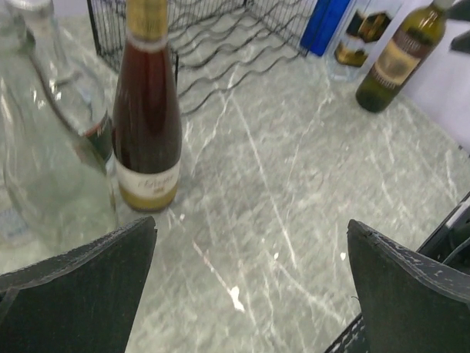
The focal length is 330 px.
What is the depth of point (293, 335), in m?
0.423
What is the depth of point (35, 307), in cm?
7.1
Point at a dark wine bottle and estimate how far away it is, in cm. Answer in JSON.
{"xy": [146, 109], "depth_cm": 30.2}
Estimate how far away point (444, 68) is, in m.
0.735
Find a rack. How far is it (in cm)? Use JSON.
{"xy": [234, 36], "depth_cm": 69.9}
